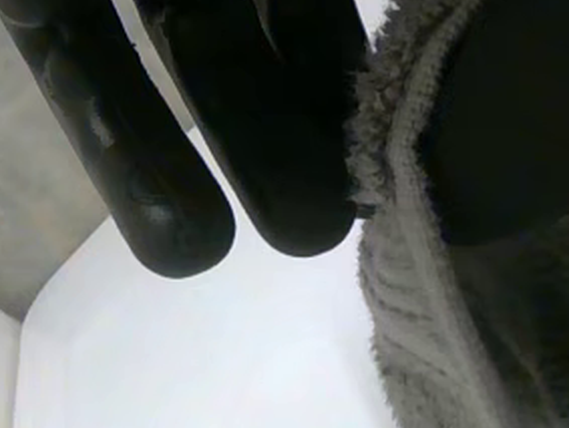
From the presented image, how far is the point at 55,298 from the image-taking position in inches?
28.43

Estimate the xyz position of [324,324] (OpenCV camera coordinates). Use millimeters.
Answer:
(20, 54, 386)

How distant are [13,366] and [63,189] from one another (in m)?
0.16

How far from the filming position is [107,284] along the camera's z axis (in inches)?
25.45

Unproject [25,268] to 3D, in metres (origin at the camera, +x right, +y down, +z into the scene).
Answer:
(-0.235, 0.051, 0.759)

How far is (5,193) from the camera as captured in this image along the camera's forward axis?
0.73 m

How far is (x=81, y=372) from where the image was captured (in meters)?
0.57

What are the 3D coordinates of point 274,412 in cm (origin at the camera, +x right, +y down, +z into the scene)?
(-0.4, 9.4, 37.0)

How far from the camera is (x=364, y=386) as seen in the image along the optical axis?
334 mm

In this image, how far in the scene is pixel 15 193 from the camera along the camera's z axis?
0.73m

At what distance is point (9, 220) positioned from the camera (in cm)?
73.9

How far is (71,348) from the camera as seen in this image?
61.8 cm

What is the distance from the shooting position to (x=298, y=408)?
359mm
